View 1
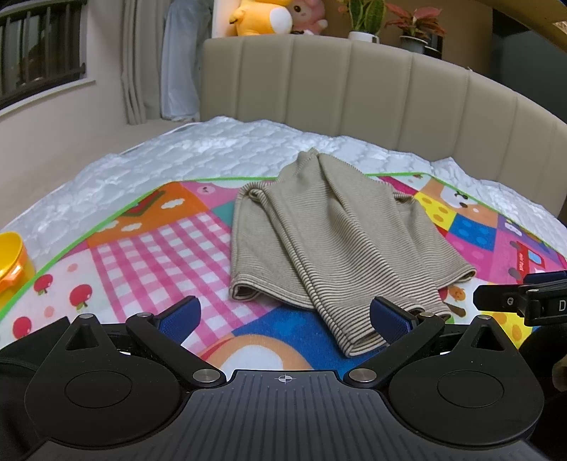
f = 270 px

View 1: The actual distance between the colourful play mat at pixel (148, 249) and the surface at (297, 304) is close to nineteen centimetres.
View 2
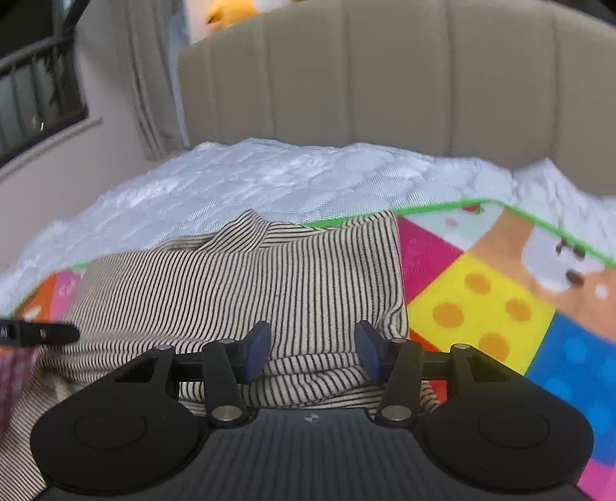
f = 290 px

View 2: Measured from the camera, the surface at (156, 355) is eight centimetres away.
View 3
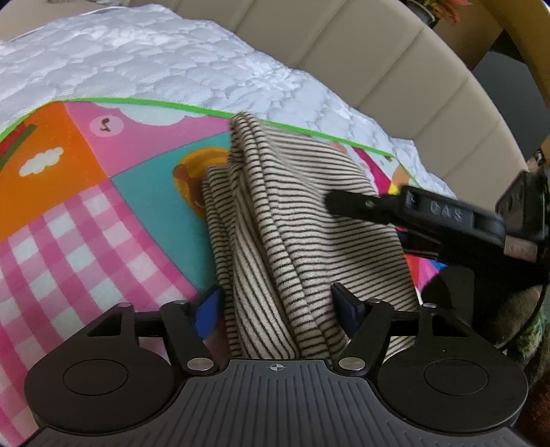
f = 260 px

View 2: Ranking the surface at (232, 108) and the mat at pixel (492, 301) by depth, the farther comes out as the surface at (232, 108).
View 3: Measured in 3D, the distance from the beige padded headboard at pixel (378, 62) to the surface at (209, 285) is sixty-three centimetres.
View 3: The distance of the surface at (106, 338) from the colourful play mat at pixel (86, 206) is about eleven centimetres.
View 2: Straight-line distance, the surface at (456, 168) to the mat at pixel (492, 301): twenty-eight centimetres.
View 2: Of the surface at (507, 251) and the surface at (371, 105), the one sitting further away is the surface at (371, 105).
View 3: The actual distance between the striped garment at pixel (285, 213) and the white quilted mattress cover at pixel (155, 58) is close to thirty-three centimetres.
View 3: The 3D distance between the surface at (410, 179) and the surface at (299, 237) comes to forty-six centimetres.
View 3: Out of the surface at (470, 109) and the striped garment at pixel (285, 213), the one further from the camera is the surface at (470, 109).
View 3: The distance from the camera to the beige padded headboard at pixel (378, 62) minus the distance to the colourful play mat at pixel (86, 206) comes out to thirty-seven centimetres.
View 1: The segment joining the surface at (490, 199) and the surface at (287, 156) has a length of fifty-five centimetres.
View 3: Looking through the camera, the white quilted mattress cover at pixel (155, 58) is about twenty-eight centimetres away.
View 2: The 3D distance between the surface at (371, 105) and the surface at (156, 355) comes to fifty-one centimetres.
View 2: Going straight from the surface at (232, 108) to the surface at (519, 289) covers sixty-eight centimetres.
